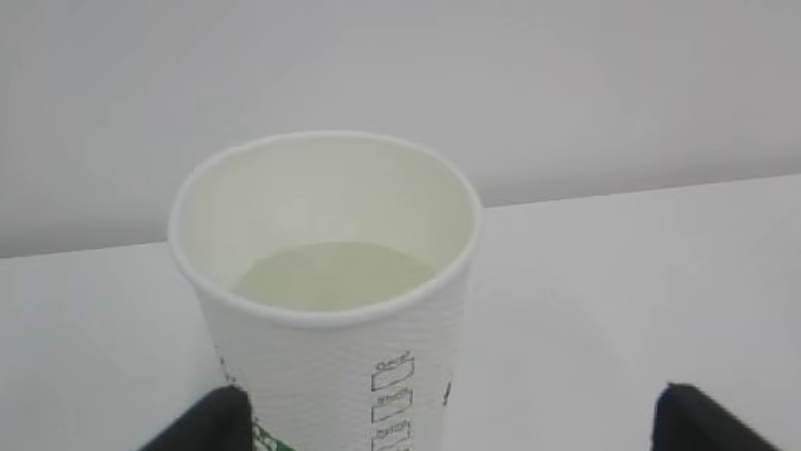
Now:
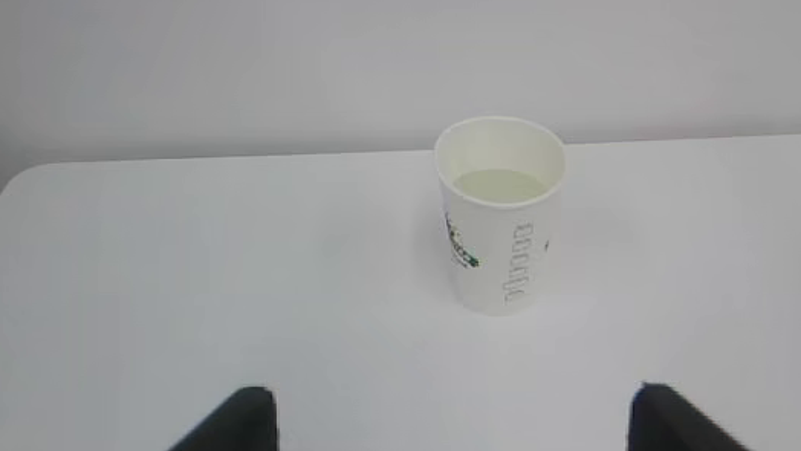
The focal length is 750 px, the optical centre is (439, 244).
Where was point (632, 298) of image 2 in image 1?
out of view
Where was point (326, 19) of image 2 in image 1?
[5, 11]
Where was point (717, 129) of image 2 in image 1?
[669, 177]
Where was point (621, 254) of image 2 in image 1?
[580, 387]
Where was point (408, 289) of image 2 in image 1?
out of view
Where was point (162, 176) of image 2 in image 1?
out of view
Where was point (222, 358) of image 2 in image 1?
out of view
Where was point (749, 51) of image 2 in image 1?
[710, 52]
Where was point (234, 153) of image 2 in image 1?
out of view
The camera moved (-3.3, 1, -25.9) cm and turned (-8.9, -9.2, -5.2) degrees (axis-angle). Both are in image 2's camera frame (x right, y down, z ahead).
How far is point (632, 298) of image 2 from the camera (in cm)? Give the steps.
In image 1: out of view, so can't triangulate
Depth by eye ≈ 52.2 cm
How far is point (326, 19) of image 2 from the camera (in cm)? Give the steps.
In image 1: (5, 11)
Lens distortion: small
With the camera's turn undone = (5, 11) rotated by (8.9, 9.2, 5.2) degrees = (159, -135)
Disparity in x = 159 - 326 = -167 px
Pixels from centre = 159 - 439 = -280 px
Depth = (focal length * move right - pixels from centre * move ahead) / disparity = (750 * (-3.3) - (-280) * (-25.9)) / (-167) = (-2475 - 7252) / (-167) = -9727 / (-167) = 58.2 cm
